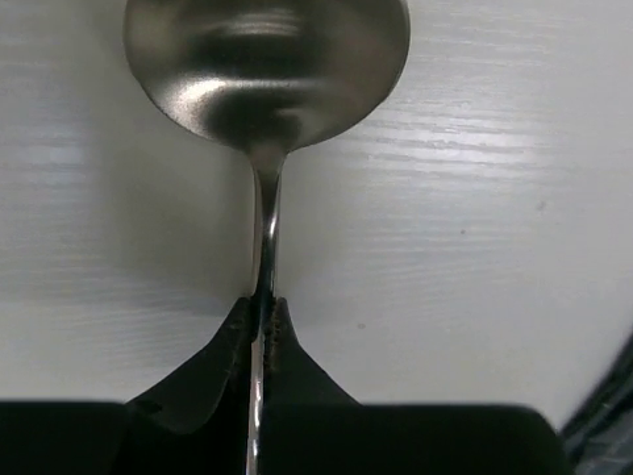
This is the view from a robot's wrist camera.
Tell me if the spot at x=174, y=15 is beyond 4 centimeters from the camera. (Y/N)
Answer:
Y.
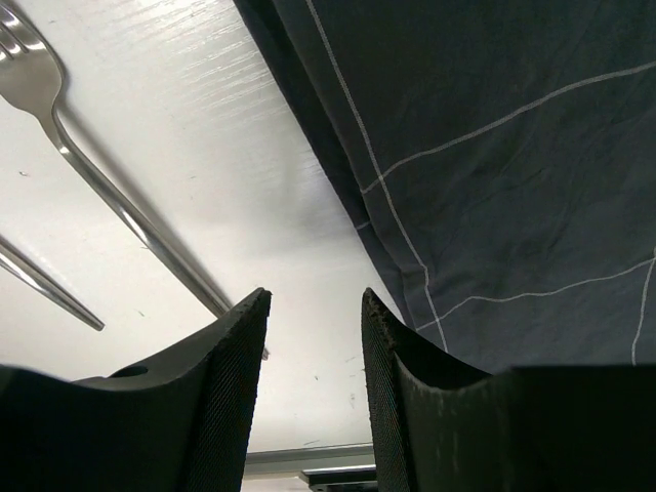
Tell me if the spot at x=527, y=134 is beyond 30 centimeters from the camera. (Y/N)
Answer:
N.
